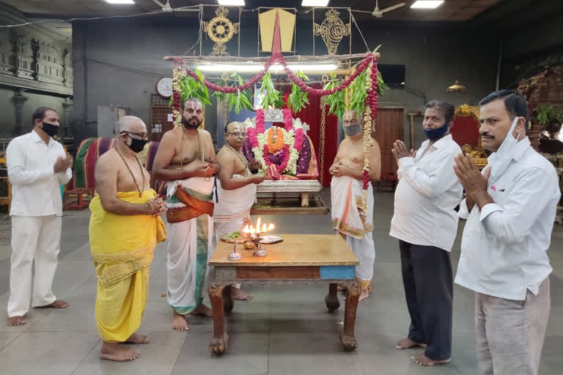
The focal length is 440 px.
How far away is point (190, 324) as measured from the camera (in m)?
3.78

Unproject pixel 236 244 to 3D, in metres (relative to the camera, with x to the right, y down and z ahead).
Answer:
(-0.35, 0.44, 3.42)

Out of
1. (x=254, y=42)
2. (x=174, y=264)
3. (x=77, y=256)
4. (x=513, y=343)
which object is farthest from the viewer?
(x=254, y=42)

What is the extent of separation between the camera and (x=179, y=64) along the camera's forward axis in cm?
444

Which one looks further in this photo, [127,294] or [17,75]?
[17,75]

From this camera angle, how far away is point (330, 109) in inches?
213

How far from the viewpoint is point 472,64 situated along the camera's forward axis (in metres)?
12.3

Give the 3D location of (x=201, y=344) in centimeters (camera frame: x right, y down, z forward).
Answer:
(-61, 120, 340)

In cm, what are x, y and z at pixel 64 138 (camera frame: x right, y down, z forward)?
(-665, -149, 1356)

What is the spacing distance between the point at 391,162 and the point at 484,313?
10.7 meters

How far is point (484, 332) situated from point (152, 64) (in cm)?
1130

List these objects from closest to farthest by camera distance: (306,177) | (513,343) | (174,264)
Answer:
(513,343)
(174,264)
(306,177)

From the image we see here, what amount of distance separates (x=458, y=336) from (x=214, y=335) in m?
1.93

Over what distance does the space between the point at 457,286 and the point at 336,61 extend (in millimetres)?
2765

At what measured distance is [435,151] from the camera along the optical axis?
115 inches

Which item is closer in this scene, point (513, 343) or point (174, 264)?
point (513, 343)

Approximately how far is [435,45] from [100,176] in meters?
11.5

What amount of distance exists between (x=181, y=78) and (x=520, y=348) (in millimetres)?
3775

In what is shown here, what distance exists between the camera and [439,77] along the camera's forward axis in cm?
1238

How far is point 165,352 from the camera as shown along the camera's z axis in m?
3.26

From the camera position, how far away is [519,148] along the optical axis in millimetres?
1951

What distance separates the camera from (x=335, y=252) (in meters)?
3.38

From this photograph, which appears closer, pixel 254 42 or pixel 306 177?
pixel 306 177
